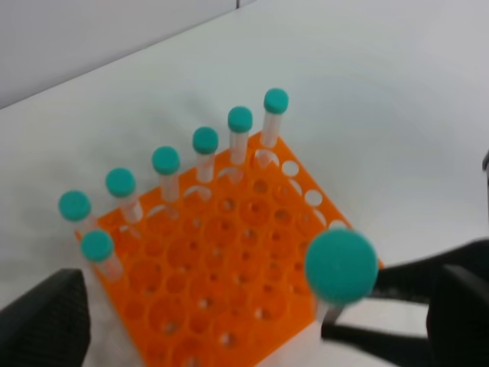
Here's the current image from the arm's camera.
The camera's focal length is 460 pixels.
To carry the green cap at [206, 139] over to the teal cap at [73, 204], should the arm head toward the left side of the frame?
Yes.
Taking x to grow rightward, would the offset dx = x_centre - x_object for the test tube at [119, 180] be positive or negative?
Positive.
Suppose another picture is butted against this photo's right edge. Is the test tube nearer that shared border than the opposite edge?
No.
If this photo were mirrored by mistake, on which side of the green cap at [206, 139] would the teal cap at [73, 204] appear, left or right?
Right.
